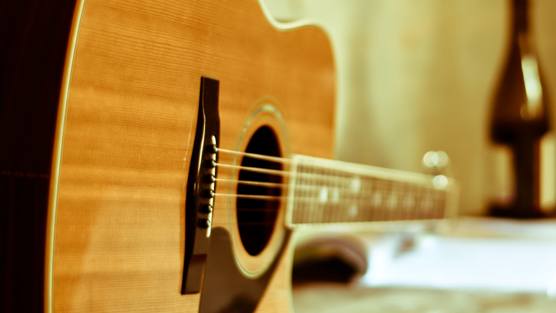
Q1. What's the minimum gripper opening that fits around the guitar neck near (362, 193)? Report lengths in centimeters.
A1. 5.6

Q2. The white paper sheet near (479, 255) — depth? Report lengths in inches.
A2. 44.3

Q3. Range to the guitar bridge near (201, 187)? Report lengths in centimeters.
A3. 71.5

